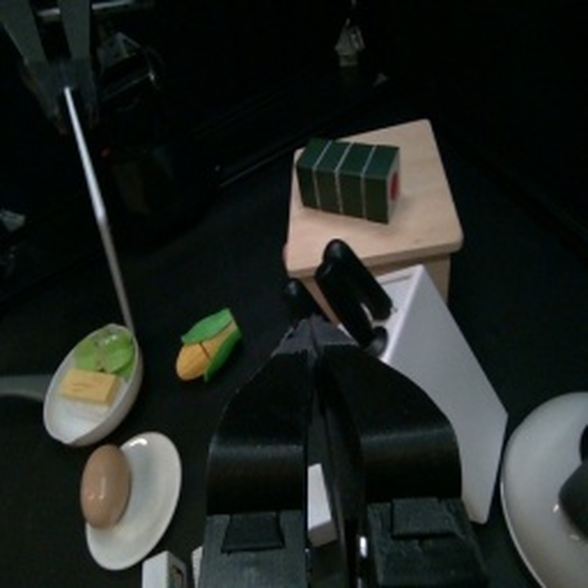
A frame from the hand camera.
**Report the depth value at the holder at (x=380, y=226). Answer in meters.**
0.328

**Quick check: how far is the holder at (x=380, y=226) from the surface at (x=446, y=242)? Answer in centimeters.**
5.8

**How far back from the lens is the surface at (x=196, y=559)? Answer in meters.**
0.304

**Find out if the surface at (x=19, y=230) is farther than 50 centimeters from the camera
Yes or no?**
Yes.

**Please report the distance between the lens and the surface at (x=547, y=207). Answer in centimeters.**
42.0

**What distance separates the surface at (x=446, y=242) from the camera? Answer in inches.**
11.8

